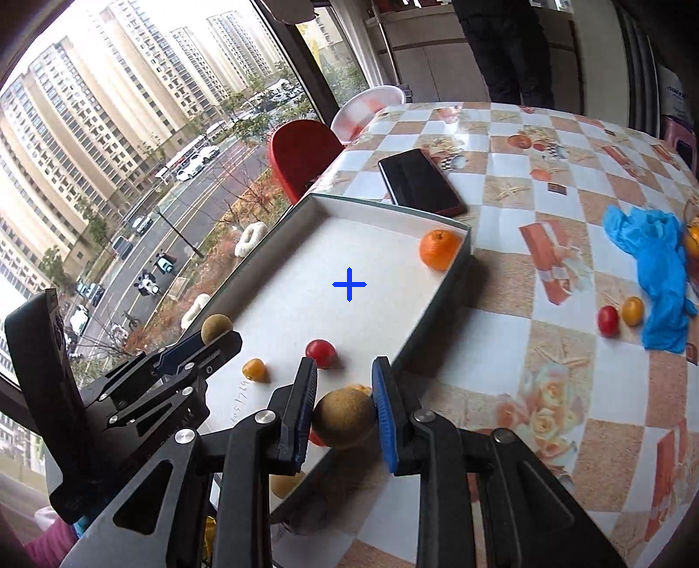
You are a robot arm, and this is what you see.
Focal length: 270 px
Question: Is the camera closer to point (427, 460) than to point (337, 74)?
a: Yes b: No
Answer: a

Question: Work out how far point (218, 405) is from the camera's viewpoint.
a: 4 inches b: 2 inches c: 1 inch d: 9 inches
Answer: d

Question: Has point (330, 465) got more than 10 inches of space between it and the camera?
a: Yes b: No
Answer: b

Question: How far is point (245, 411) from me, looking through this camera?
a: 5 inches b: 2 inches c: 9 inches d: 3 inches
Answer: c

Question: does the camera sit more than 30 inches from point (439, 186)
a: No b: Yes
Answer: a

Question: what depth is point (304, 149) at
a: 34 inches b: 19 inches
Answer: a

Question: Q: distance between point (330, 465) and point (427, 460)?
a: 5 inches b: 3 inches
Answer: a

